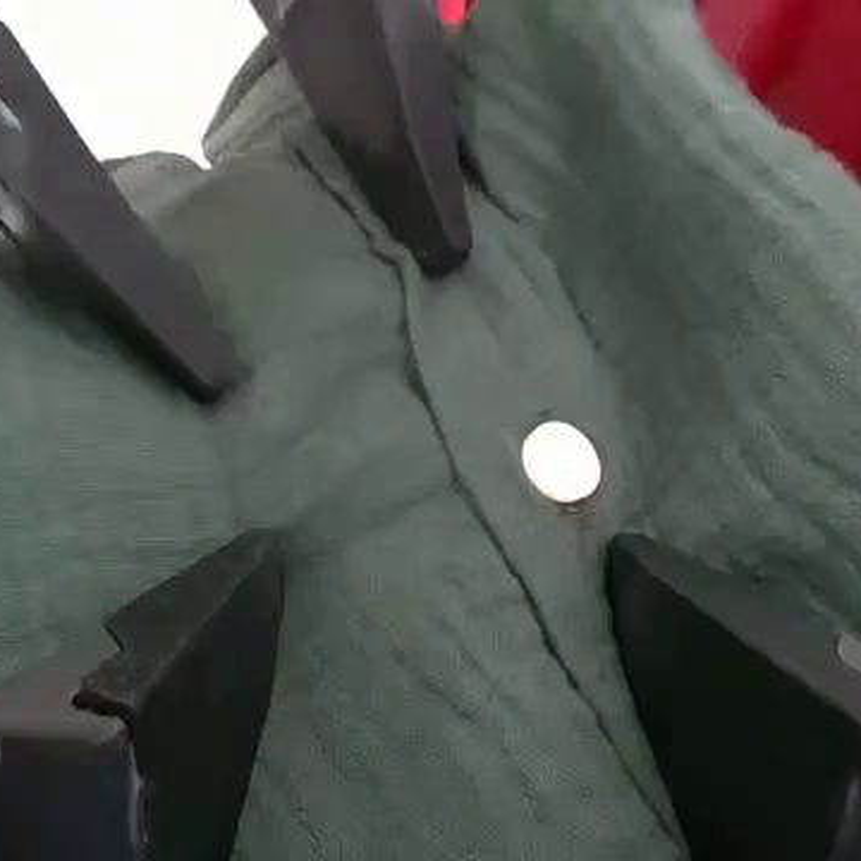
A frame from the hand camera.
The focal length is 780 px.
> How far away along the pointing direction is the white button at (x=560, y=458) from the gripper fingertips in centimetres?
That'd be 1.1 cm.
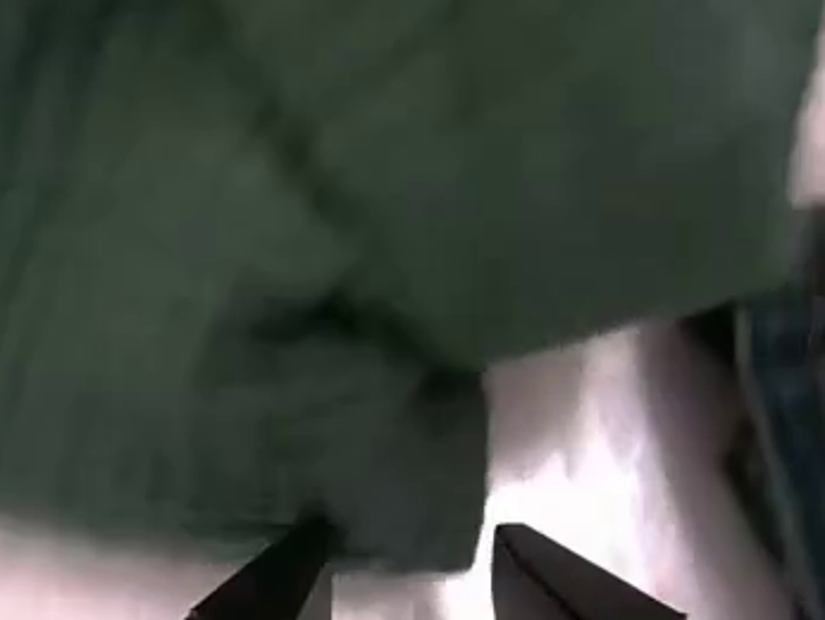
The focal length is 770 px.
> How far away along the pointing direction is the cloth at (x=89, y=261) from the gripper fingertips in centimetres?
That'd be 4.3 cm.
